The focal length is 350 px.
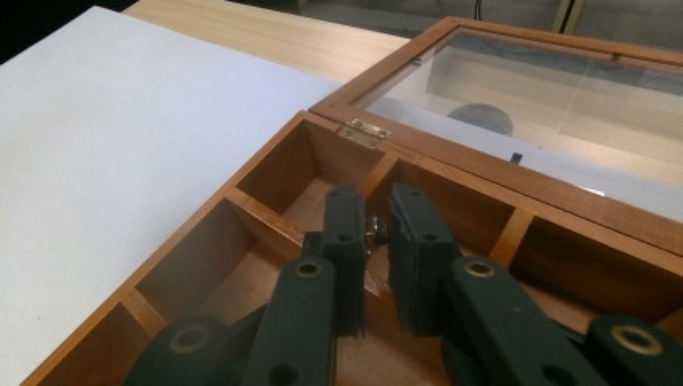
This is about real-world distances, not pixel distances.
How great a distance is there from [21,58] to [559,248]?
60.3cm

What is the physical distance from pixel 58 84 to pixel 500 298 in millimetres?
485

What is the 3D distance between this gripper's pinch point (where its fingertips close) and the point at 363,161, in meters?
0.082

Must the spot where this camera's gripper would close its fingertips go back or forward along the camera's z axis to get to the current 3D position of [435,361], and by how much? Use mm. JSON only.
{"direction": "forward", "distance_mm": 42}

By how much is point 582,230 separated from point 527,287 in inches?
1.91

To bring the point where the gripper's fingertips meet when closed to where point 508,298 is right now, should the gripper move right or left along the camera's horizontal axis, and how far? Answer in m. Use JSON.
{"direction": "right", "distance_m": 0.021}

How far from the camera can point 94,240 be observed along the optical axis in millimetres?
242

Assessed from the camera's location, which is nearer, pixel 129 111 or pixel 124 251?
pixel 124 251

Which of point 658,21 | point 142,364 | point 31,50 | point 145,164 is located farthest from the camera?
point 658,21

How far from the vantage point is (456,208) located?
16.9 cm

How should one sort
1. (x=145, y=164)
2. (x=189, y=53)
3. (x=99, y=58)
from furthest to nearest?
(x=99, y=58) → (x=189, y=53) → (x=145, y=164)

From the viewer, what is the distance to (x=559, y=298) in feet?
0.540

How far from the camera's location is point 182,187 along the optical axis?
0.835ft

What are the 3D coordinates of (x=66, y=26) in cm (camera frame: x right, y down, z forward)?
(-36.8, -22.3, 46.6)

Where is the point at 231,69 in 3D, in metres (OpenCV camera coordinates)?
(-0.104, -0.116, 0.329)

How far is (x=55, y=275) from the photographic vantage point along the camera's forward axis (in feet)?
0.758

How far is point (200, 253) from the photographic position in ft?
0.585

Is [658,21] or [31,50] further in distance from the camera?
[658,21]

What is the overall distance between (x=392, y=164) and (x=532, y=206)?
2.46 inches

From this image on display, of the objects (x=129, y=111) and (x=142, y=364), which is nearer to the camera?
(x=142, y=364)

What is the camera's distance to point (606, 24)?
117.7cm

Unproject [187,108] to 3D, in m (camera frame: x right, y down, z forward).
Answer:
(-0.135, -0.074, 0.307)

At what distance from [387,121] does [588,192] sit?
0.100 m

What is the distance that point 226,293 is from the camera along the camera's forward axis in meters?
0.199

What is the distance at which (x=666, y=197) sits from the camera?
0.188 meters

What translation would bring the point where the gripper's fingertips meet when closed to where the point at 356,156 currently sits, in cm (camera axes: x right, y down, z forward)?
(0.0, -2.6, 8.0)

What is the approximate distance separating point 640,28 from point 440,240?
152.7 cm
